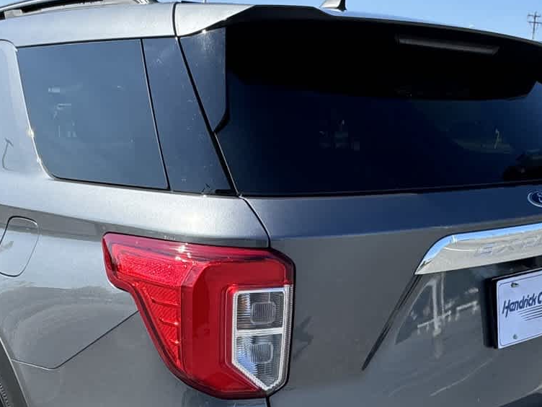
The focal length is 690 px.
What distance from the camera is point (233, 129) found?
1.59 metres

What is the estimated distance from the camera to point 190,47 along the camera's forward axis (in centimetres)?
170

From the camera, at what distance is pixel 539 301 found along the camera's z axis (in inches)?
73.0

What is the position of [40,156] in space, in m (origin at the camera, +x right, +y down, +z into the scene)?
(-0.68, -0.13, 2.06)

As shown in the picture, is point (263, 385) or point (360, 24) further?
point (360, 24)

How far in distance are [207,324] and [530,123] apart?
4.26ft

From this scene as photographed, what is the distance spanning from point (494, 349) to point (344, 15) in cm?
94

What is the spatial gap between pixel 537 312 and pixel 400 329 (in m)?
0.50

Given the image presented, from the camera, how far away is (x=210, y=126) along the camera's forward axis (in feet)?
5.23

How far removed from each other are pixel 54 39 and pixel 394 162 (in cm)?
115

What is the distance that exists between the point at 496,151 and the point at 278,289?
872mm

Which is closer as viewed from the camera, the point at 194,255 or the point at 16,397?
the point at 194,255

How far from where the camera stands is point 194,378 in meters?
1.45

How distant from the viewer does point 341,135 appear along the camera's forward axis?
1.69 metres

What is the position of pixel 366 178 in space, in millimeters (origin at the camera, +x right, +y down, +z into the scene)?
(225, -56, 1632)

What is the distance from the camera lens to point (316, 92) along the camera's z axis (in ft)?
5.69

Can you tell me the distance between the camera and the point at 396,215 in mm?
1569

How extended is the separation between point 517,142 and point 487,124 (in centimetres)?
12

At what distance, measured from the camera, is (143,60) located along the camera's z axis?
1.80 meters

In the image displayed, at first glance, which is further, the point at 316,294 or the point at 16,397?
the point at 16,397

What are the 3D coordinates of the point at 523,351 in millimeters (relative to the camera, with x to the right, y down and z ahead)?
(695, 405, 1848)
